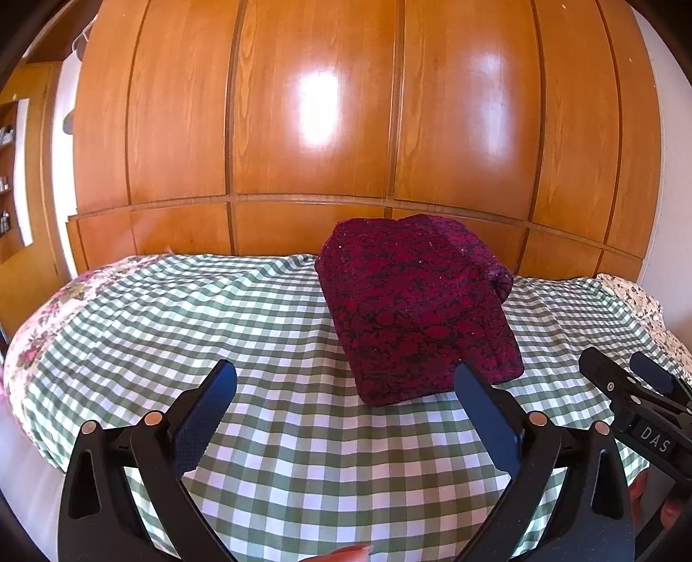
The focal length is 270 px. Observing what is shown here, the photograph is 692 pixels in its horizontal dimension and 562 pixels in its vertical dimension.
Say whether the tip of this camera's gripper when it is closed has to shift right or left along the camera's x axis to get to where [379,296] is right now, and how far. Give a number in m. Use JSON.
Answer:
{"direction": "right", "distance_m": 0.033}

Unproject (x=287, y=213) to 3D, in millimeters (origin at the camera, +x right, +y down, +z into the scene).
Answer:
(-147, -187, 638)

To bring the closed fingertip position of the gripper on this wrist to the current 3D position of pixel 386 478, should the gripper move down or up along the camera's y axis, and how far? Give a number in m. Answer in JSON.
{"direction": "down", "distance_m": 0.117}

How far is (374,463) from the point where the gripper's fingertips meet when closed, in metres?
0.13

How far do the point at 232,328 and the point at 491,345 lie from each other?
0.33 metres

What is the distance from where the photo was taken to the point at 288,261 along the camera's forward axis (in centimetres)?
56.4

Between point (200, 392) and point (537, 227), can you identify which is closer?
point (200, 392)

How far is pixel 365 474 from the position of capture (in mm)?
180

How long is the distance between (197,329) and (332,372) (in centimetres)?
20.8

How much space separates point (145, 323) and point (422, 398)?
15.76 inches

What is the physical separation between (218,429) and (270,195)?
55.1 cm

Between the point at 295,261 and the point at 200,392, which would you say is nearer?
the point at 200,392

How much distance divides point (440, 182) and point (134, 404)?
0.72m

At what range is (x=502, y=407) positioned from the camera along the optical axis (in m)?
0.07

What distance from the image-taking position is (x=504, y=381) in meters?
0.23

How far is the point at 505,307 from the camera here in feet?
1.44

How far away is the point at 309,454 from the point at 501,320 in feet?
0.74

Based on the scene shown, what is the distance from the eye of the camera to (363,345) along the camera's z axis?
0.24 metres

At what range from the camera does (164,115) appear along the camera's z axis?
1.585 ft

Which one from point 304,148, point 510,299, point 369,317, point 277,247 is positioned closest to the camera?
point 369,317

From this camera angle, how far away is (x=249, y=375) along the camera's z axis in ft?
0.91

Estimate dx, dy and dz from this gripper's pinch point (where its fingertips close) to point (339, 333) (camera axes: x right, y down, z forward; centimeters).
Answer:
(-0.8, 1.3, 15.0)

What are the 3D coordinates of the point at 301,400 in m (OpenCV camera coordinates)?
(-0.046, 0.113, 0.253)

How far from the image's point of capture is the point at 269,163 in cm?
57.5

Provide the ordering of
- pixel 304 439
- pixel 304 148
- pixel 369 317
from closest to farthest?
pixel 304 439 < pixel 369 317 < pixel 304 148

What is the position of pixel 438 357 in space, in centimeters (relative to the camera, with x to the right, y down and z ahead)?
(8.4, 6.3, 23.2)
